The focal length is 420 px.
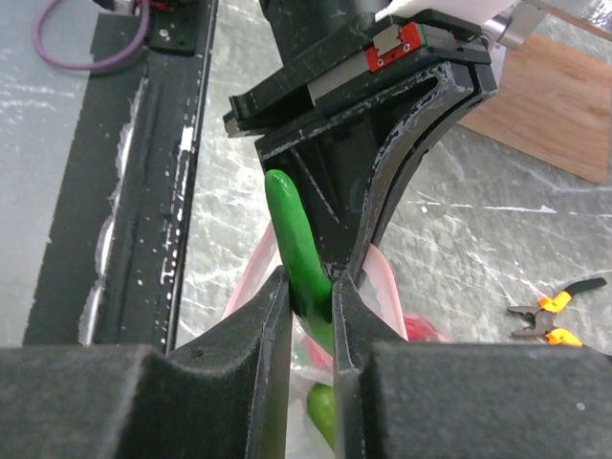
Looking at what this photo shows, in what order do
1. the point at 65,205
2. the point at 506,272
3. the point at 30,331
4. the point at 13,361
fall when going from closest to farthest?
the point at 13,361, the point at 30,331, the point at 65,205, the point at 506,272

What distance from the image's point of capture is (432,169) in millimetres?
494

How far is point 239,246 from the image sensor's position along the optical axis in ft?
1.392

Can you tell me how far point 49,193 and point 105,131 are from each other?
0.085 metres

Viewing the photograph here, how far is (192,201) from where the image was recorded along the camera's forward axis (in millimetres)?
436

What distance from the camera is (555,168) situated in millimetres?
522

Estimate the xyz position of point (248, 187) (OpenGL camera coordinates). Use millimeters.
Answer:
(-61, 45, -451)

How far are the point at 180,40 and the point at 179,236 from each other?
25.1 cm

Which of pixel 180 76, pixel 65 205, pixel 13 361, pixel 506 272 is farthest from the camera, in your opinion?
pixel 180 76

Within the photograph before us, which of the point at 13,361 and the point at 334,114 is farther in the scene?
the point at 334,114

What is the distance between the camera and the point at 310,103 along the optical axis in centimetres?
17.5

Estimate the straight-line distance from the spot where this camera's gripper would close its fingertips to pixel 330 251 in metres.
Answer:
0.059

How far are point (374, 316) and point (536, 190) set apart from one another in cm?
49.5

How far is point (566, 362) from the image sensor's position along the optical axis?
0.105ft

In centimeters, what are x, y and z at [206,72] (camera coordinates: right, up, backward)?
(-11.9, 18.8, -50.1)

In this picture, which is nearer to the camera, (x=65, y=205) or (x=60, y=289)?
(x=60, y=289)

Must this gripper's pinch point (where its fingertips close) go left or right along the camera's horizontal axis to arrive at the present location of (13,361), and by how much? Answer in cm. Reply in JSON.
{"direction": "left", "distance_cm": 2.7}

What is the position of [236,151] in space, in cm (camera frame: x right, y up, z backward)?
(-7.6, 8.7, -46.7)

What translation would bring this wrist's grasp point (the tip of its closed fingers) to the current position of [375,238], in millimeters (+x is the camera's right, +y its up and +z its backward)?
(31, 14, -49)

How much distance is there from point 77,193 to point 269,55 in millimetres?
278

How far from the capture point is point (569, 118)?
1.788ft

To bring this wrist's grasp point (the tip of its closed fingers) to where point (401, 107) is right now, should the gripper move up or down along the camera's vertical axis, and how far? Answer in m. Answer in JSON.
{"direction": "up", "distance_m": 0.063}

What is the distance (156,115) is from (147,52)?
90mm

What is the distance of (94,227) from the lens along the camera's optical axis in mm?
408

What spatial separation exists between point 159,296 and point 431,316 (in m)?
0.269

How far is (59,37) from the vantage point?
1.601ft

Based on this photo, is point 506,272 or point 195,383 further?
point 506,272
